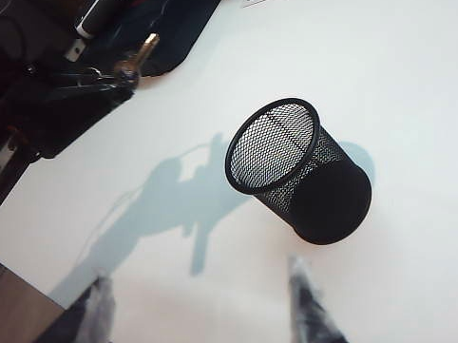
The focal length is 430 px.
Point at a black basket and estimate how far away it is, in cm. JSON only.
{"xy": [283, 161], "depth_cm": 39.3}
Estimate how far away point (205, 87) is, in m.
0.69
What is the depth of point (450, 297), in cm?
28.9
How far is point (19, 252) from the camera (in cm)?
75.6
